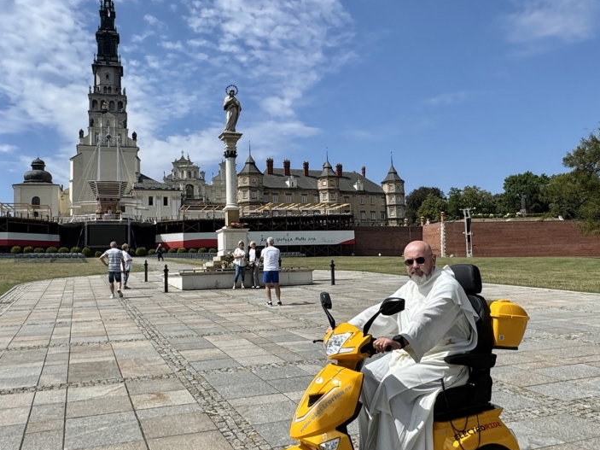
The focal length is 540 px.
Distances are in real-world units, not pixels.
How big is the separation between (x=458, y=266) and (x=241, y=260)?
1552 centimetres

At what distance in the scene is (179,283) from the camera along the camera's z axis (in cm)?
1952

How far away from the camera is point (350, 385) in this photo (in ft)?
8.66

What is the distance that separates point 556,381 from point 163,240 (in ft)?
194

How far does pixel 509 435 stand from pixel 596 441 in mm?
1637

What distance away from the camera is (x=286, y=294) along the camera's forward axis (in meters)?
17.3

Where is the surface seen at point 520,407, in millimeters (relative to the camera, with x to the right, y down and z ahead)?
(2078, 1723, 4991)

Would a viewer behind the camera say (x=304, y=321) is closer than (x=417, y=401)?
No

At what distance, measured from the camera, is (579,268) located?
26.9 meters

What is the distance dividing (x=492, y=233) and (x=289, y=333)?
174 feet

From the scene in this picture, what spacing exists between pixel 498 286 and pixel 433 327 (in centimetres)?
1635

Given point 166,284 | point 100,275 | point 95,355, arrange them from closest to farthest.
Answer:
point 95,355, point 166,284, point 100,275

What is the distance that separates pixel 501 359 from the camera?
6.97 m

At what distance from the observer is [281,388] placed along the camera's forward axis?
591 cm

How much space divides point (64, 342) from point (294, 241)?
52603 millimetres

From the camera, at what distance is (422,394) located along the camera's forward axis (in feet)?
9.03

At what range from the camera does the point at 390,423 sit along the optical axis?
2.77 m

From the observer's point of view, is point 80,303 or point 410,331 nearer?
point 410,331

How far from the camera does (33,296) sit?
17.4 m

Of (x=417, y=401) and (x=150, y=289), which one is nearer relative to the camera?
(x=417, y=401)

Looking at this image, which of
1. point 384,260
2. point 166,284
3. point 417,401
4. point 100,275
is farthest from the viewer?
point 384,260

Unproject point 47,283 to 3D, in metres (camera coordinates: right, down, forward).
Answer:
(-10.60, 2.45, 23.09)

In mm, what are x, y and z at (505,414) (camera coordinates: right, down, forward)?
(1848, 1702, 4758)
